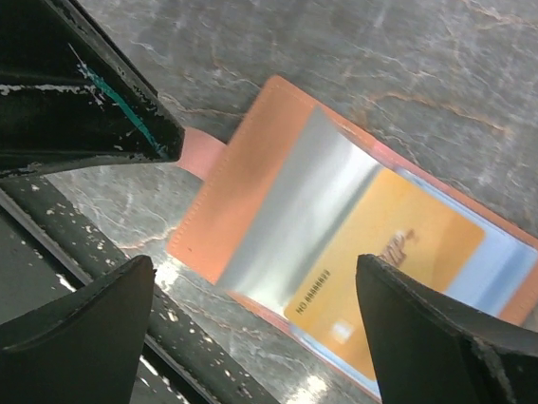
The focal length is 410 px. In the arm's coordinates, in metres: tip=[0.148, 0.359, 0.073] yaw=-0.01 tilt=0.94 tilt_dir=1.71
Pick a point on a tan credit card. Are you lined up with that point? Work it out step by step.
Tan credit card: at (400, 226)
Where the gripper would land if lowered vertically: (279, 254)
Gap right in the picture ≈ 0.058 m
Gap up in the picture ≈ 0.014 m
Picture right, in the arm's axes = (cos(yaw), sin(yaw)) = (cos(-0.01), sin(-0.01)) = (1.000, -0.010)
Picture up, in the arm's axes = (-sin(yaw), cos(yaw)) = (0.010, 1.000)
Move = gap right × picture right + gap up × picture up = 0.058 × (1.000, -0.010) + 0.014 × (0.010, 1.000) = (0.058, 0.013) m
New position = tip + move = (0.148, 0.359) + (0.058, 0.013) = (0.206, 0.372) m
Distance to move = √(0.058² + 0.013²) = 0.059 m
Lined up (within 0.02 m)? 0.059 ≥ 0.02, so no
